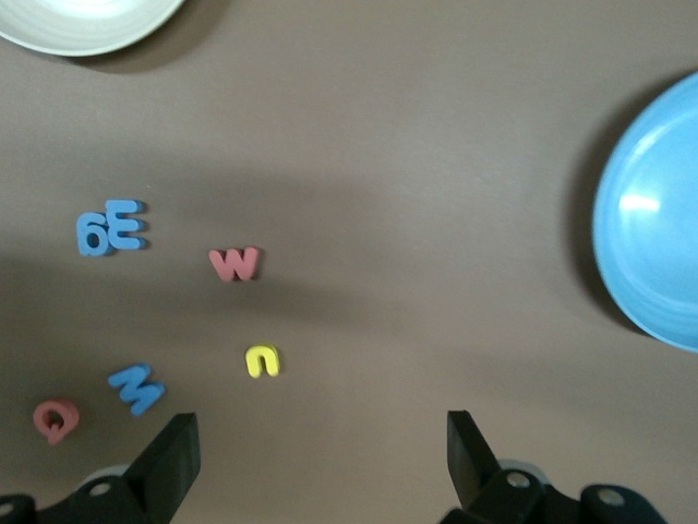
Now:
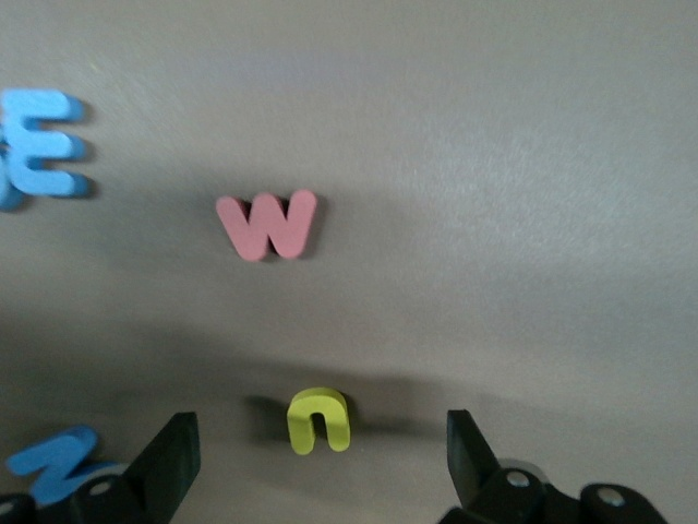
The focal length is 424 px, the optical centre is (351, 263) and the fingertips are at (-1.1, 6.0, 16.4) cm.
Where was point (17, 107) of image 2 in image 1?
[113, 208]
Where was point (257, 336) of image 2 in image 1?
[230, 317]
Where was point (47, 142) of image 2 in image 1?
[126, 224]
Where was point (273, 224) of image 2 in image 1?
[236, 263]
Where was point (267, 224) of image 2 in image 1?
[233, 263]
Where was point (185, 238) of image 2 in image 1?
[194, 269]
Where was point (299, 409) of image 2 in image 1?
[252, 354]
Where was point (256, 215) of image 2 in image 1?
[228, 259]
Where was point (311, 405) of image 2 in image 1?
[258, 352]
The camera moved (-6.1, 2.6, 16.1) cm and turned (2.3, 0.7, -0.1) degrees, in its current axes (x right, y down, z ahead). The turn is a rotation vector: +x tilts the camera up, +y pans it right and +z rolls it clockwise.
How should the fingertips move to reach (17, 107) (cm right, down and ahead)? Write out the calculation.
In image 1: (113, 208)
Lens distortion: small
Without the rotation = (113, 208) rotated by (-2.3, -0.7, 0.1) degrees = (107, 224)
Shift in y = 224 - 107 = 117 px
Pixels from centre = 224 - 263 = -39 px
Depth = (focal length * move down - pixels from centre * move ahead) / shift = (424 * 2.6 - (-39) * 16.1) / 117 = (1102.4 - (-627.9)) / 117 = 1730.3 / 117 = 14.8 cm
Right of the camera ~ -11.8 cm
Down from the camera ~ -5.5 cm
From the fingertips = (right, down, depth) - fingertips = (-11.8, -5.5, 14.8) - (-1.1, 6.0, 16.4) = (-10.7, -11.5, -1.6) cm
Would the fingertips close on that exact spot? no
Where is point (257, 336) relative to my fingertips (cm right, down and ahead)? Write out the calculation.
In image 1: (230, 317)
Lens distortion: small
Without the rotation = (230, 317) rotated by (-2.3, -0.7, 0.1) degrees = (224, 334)
Shift in x = 224 - 257 = -33 px
Pixels from centre = 224 - 351 = -127 px
Depth = (focal length * move right - pixels from centre * move ahead) / shift = (424 * (-6.1) - (-127) * 16.1) / (-33) = (-2586.4 - (-2044.7)) / (-33) = -541.7 / (-33) = 16.4 cm
Right of the camera = (x - centre x) * depth / focal length = (257 - 351) * 16.4 / 424 = -3.6 cm
Down from the camera = (y - centre y) * depth / focal length = (336 - 263) * 16.4 / 424 = 2.8 cm
From the fingertips = (right, down, depth) - fingertips = (-3.6, 2.8, 16.4) - (-1.1, 6.0, 16.4) = (-2.5, -3.2, 0.0) cm
Would the fingertips close on that exact spot? no
